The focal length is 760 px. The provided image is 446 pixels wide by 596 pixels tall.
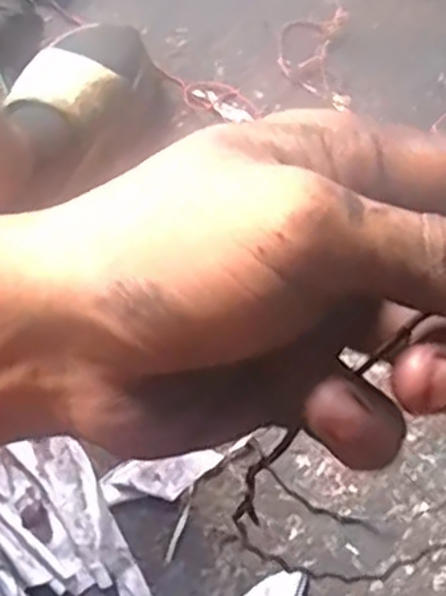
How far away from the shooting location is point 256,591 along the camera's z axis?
2.343ft

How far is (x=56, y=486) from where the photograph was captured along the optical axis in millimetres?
712

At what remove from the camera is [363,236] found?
0.519ft

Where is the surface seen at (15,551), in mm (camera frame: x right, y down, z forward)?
(-185, 219, 699)

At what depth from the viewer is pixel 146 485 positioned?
716 mm

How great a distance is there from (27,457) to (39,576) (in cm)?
9.8

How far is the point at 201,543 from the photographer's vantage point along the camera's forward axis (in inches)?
28.33

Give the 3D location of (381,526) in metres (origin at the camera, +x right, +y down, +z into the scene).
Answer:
(0.135, 0.194, 0.726)

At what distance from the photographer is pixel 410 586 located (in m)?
0.726

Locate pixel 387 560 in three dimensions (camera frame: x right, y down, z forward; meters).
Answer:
(0.137, 0.220, 0.721)

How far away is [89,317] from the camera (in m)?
0.166

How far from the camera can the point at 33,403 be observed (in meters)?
0.183

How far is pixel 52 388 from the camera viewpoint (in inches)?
7.09
